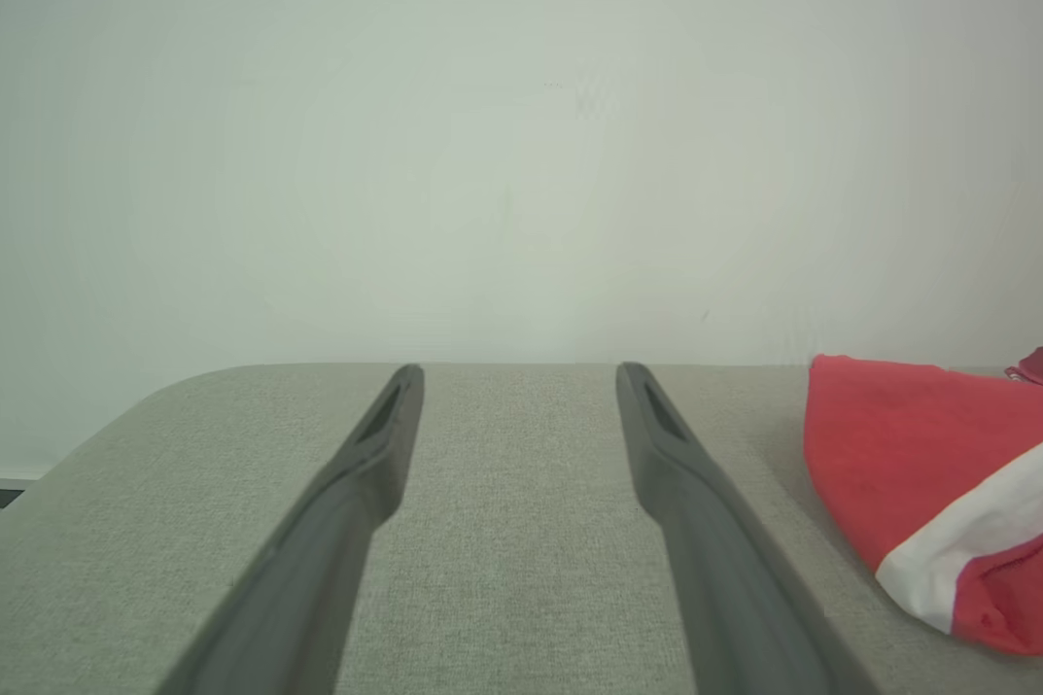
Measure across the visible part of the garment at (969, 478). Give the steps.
Physical span ~ 13.7 cm
Opposite edges: (969, 374), (969, 641)
Apparent span = 641 - 374 = 267 px
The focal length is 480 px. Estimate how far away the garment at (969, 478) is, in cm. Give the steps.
Distance from the camera = focal length * physical span / apparent span = 480 * 13.7 / 267 = 24.6 cm
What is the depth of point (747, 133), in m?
0.540
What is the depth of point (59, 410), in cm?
65.5
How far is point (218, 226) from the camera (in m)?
0.562
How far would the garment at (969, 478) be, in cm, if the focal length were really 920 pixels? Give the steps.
Distance from the camera = focal length * physical span / apparent span = 920 * 13.7 / 267 = 47.2 cm
